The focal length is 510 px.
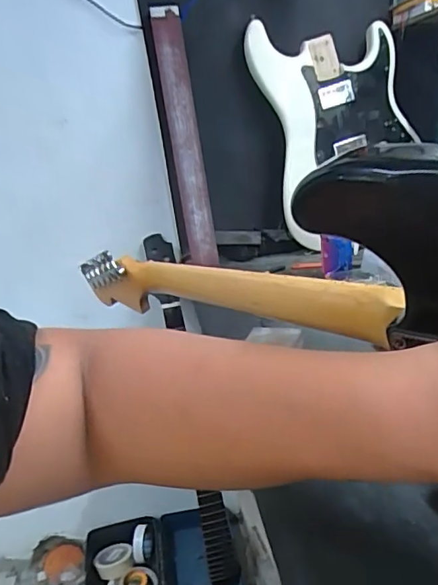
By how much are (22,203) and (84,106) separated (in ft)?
0.82

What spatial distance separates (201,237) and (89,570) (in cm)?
87.8

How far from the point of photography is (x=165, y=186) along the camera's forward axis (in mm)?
1062

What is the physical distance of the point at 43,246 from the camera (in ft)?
3.86

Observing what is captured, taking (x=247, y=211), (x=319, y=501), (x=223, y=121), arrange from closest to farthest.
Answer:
1. (x=319, y=501)
2. (x=223, y=121)
3. (x=247, y=211)

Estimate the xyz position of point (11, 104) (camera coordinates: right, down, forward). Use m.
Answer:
(-0.421, -0.379, 1.164)

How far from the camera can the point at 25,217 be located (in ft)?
3.87

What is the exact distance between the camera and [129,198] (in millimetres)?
1122

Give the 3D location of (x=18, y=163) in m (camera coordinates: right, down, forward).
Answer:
(-0.419, -0.266, 1.183)

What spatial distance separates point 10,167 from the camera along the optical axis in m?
1.18

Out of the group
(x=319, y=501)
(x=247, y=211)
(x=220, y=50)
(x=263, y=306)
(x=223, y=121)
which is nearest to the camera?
(x=319, y=501)

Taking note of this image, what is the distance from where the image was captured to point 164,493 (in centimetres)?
132.0

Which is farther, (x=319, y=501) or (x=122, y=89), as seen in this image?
(x=122, y=89)

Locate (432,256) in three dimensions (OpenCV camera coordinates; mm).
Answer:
(142, -24, 332)

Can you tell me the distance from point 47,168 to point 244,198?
43.4 centimetres

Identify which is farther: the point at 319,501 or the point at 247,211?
the point at 247,211

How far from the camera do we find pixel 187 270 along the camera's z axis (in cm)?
60.2

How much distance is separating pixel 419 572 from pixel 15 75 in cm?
115.6

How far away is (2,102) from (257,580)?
1.21 metres

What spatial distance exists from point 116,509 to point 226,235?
0.78 m

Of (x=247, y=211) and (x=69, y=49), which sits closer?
(x=69, y=49)

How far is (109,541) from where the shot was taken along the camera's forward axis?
131.8 centimetres

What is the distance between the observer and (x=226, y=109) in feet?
3.64
